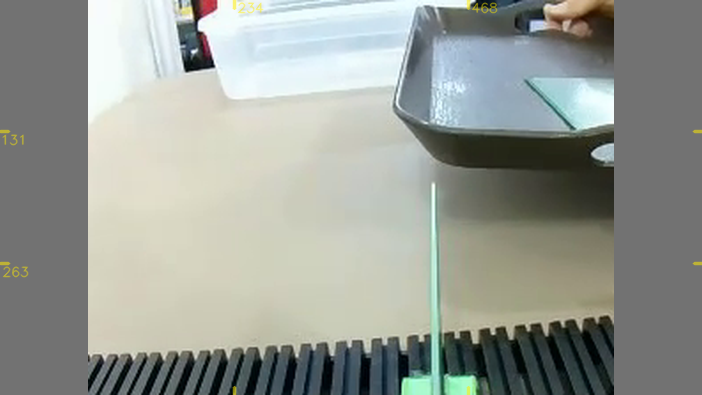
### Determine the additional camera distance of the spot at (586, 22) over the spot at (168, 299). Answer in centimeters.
24.1 centimeters

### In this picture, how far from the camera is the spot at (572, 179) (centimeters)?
45.9 centimeters

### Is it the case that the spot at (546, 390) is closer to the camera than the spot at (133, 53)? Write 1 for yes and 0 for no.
1

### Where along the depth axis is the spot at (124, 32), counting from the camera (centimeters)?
188.7 centimeters

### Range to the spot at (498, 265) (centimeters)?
36.1 centimeters

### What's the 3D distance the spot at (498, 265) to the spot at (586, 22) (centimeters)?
36.8 centimeters

